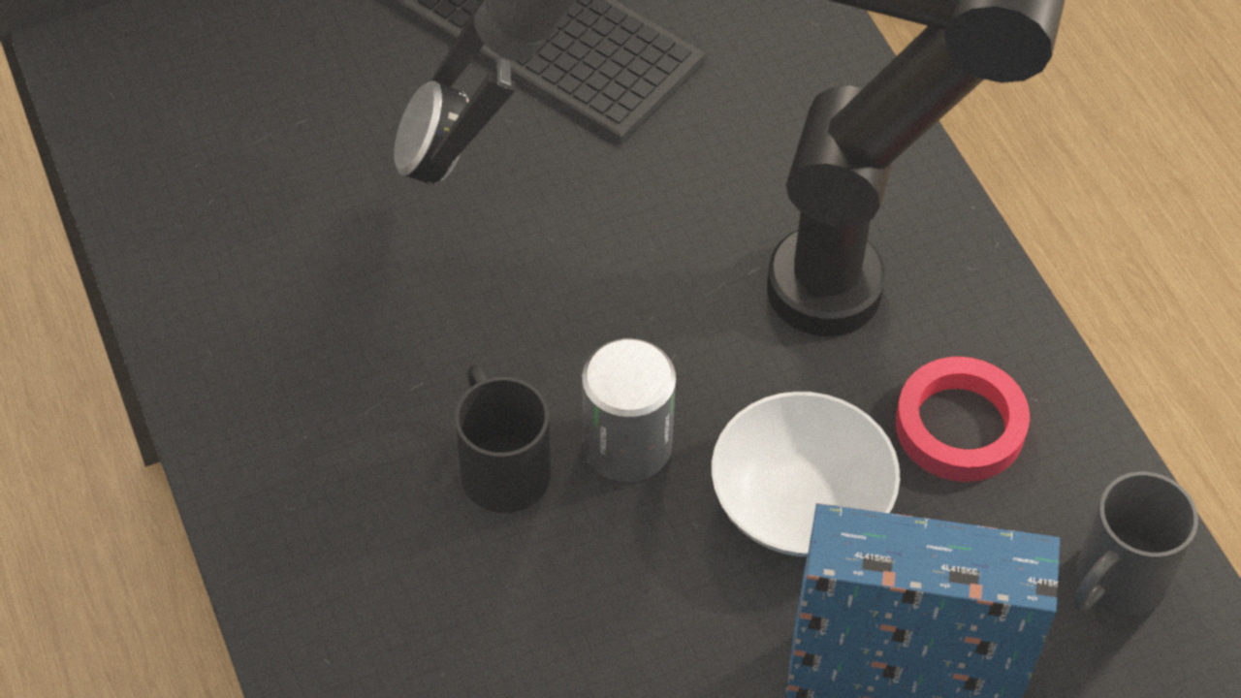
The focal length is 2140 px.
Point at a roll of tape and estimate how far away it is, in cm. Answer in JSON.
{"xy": [945, 455], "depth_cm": 175.2}
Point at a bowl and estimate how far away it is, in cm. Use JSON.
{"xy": [801, 466], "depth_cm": 176.8}
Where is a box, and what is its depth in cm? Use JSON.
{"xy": [920, 608], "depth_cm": 149.1}
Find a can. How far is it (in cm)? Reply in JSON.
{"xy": [627, 410], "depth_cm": 167.3}
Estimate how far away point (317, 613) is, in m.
1.693
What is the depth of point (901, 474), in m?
1.770
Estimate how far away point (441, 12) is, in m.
2.032
